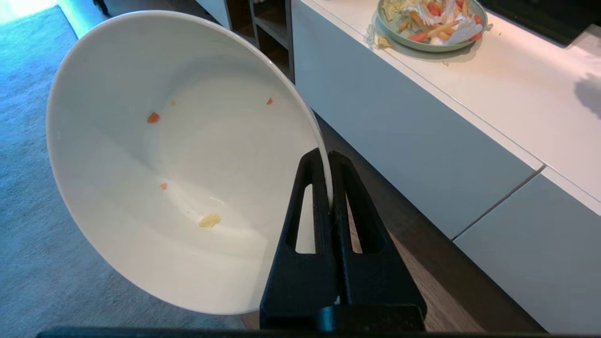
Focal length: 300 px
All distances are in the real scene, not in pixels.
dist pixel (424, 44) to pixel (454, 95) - 10 cm.
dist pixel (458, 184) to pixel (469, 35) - 25 cm.
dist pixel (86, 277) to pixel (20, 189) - 38 cm.
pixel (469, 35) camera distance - 49 cm.
